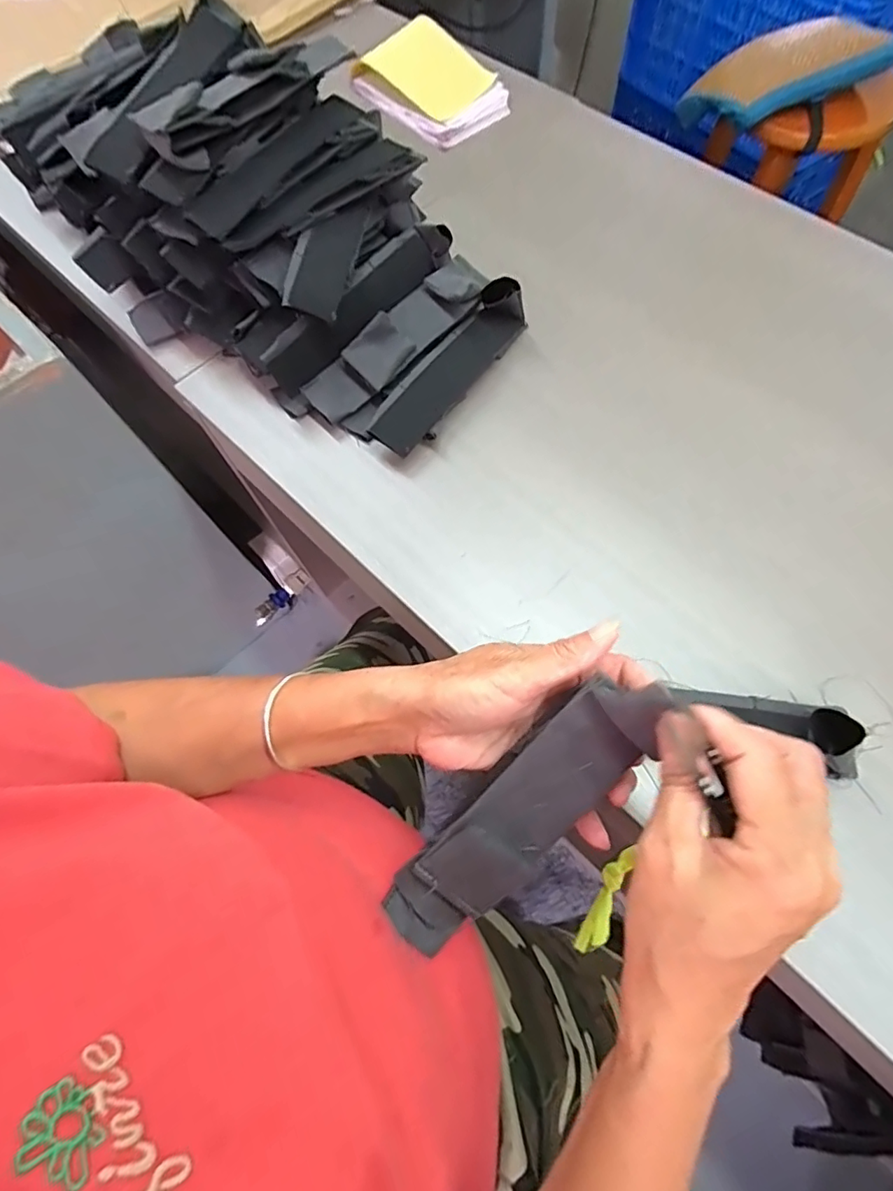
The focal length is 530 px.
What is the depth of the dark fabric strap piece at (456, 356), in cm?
47.4
